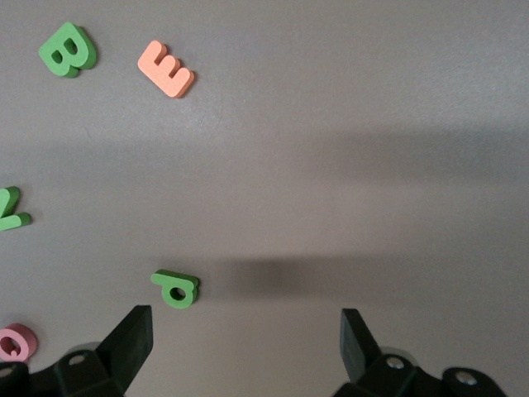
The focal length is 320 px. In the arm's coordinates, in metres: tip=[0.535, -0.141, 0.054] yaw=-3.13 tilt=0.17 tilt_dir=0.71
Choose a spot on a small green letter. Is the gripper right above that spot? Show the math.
Small green letter: pixel (67, 53)
Where the gripper would land: (263, 274)
Gap right in the image ≈ -0.119 m
Gap up in the image ≈ 0.148 m
Image right, in the arm's axes = (cos(yaw), sin(yaw)) = (cos(-3.13), sin(-3.13)) = (-1.000, -0.012)
Image up, in the arm's axes = (-sin(yaw), cos(yaw)) = (0.012, -1.000)
Move = gap right * image right + gap up * image up = -0.119 * (-1.000, -0.012) + 0.148 * (0.012, -1.000) = (0.121, -0.147) m
Target = tip + move = (0.535, -0.141) + (0.121, -0.147) = (0.656, -0.288) m
Distance to move = sqrt(0.121^2 + (-0.147)^2) = 0.190 m
Lined up (within 0.02 m)? 0.190 >= 0.02, so no
